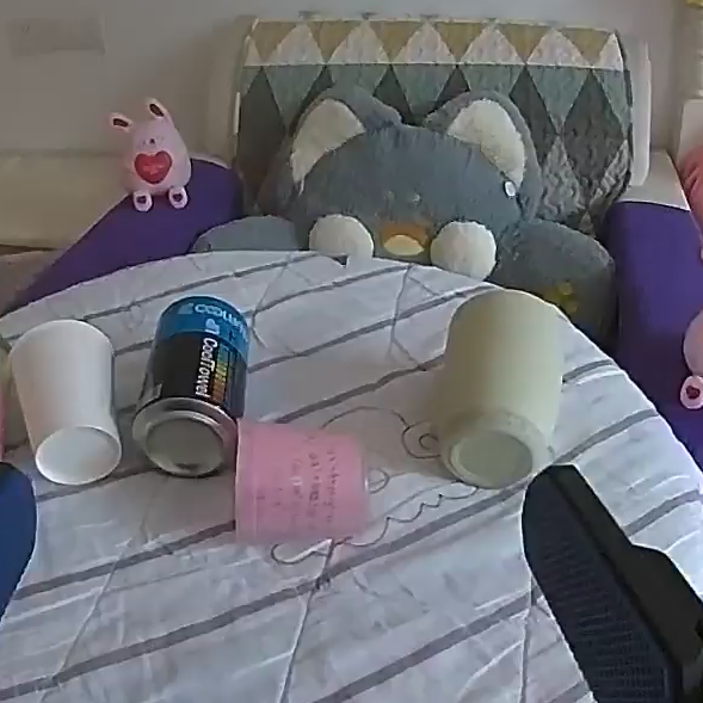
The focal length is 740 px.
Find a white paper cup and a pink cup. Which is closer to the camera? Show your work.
White paper cup: at (60, 361), depth: about 43.3 cm
Pink cup: at (298, 485), depth: about 35.2 cm
Depths: 35.2 < 43.3
Closer to the camera: pink cup
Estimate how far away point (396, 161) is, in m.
1.041
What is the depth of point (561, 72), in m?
1.074
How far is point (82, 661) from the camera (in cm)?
31.3
